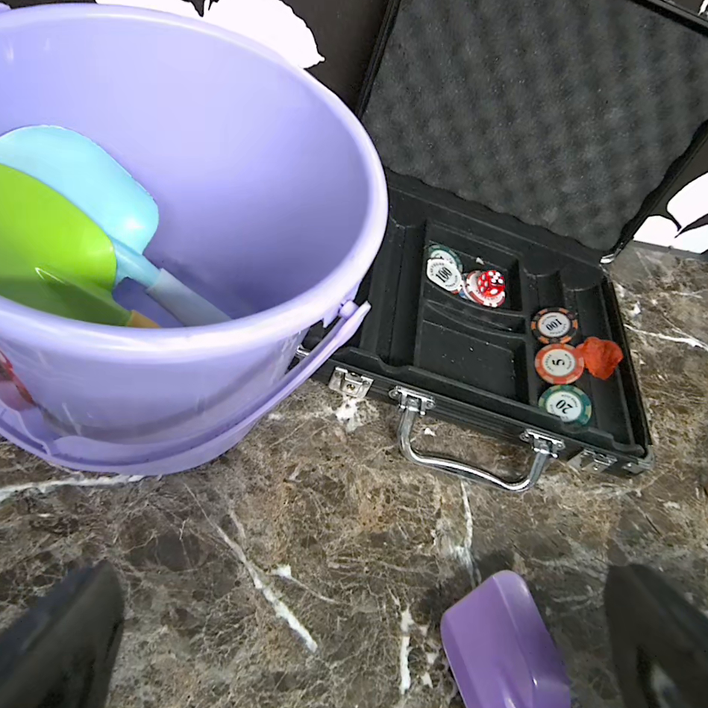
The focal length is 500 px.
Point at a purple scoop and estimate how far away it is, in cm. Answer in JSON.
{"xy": [503, 659], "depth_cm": 28.5}
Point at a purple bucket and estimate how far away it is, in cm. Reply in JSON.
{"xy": [250, 155], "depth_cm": 31.7}
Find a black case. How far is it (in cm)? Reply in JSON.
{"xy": [548, 89], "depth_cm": 43.7}
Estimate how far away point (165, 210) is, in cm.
35.4
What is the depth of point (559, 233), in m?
0.516
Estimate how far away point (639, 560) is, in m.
0.375
